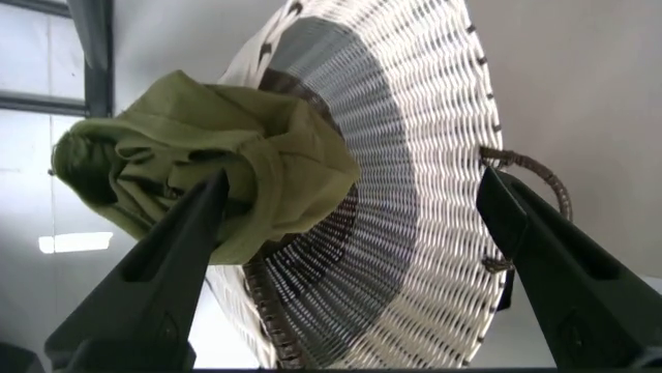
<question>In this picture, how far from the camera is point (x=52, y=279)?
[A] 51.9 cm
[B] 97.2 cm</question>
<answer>[A]</answer>
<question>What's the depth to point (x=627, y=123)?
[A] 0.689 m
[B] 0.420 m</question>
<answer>[A]</answer>
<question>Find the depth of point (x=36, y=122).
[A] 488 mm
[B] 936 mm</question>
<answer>[A]</answer>
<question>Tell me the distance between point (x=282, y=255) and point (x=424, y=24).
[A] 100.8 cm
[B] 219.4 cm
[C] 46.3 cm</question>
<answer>[C]</answer>
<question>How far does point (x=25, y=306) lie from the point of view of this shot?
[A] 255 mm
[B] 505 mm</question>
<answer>[B]</answer>
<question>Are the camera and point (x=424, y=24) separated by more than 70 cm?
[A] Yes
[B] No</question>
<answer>[B]</answer>
